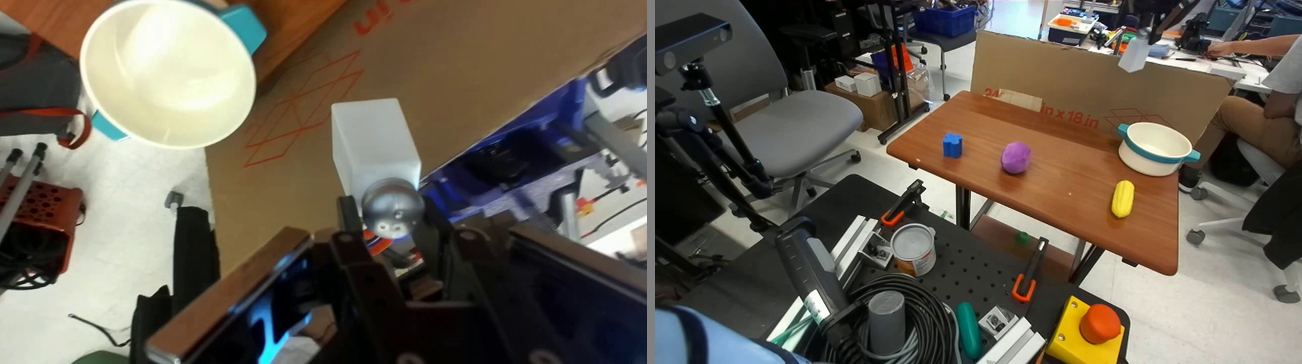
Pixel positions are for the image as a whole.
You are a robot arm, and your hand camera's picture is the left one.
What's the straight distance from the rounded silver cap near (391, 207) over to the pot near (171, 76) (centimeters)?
The actual distance between the rounded silver cap near (391, 207) and the pot near (171, 76) is close to 27.3 cm.

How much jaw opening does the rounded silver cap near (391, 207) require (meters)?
The estimated width of the rounded silver cap near (391, 207) is 0.025 m.

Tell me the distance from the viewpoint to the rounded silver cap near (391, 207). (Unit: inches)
The rounded silver cap near (391, 207) is at a depth of 5.8 in.

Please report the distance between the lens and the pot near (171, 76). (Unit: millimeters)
In camera coordinates, the pot near (171, 76) has a depth of 337 mm.

